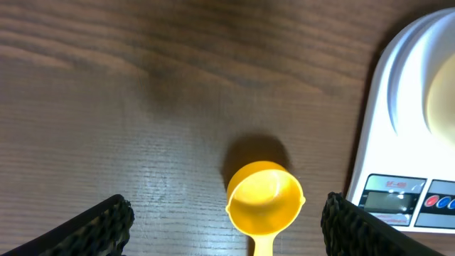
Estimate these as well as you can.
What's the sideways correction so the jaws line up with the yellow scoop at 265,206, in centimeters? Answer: right 3.5
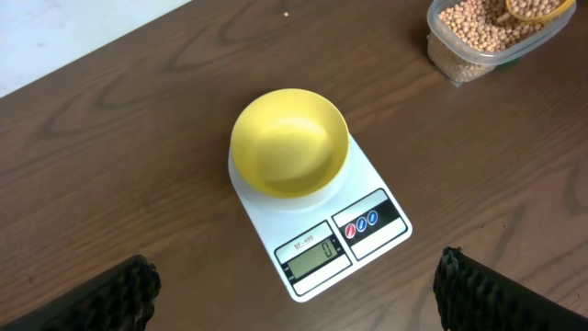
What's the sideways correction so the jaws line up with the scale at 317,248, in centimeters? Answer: right 2.3
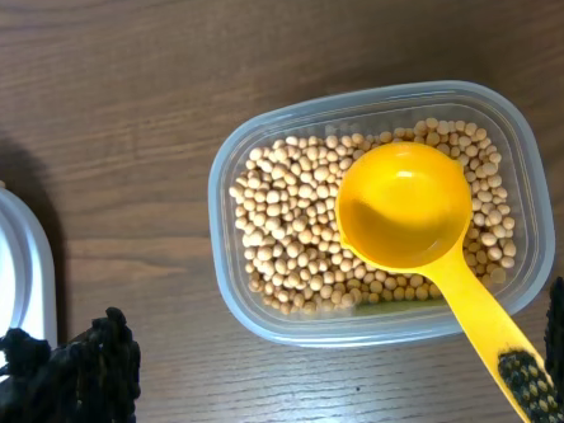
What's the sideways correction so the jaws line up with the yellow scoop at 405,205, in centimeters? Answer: right 4.1
